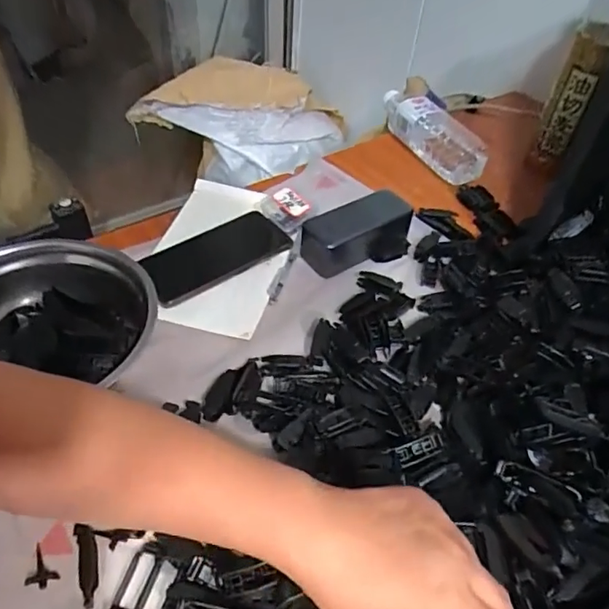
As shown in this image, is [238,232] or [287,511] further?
[238,232]

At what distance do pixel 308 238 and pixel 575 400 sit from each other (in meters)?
0.30

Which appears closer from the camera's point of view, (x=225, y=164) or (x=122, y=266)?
(x=122, y=266)

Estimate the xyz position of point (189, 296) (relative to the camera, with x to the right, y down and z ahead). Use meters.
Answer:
(-0.119, -0.009, 0.533)

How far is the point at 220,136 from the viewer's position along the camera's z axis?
3.997 ft

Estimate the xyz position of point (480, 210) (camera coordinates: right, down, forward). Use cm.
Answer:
(22.5, -12.0, 65.8)

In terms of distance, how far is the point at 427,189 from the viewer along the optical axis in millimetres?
685

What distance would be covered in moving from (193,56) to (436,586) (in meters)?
1.80

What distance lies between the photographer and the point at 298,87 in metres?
1.14

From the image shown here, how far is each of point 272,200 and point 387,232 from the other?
0.14m

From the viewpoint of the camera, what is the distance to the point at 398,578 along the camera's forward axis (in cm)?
24.8

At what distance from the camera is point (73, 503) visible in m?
0.27

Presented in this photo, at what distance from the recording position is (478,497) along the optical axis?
369 mm

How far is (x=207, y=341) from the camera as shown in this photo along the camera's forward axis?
0.51m

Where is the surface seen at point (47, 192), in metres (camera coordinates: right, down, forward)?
(-0.694, -0.302, 1.393)

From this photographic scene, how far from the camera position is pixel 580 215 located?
1.744 feet

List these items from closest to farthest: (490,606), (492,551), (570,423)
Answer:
(490,606), (492,551), (570,423)

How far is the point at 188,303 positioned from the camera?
1.743ft

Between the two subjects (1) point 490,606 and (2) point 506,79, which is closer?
(1) point 490,606

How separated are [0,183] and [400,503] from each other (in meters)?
1.35

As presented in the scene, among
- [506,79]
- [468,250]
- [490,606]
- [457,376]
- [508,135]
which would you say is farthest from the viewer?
[506,79]

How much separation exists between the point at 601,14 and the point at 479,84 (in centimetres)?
43.8

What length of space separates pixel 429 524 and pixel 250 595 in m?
0.14
